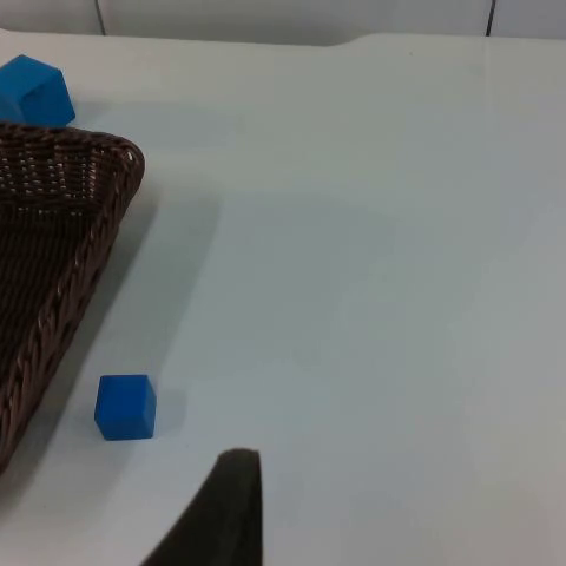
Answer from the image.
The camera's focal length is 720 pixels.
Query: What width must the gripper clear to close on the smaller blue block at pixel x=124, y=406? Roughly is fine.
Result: 4 cm
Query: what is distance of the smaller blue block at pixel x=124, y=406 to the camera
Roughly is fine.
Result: 42 cm
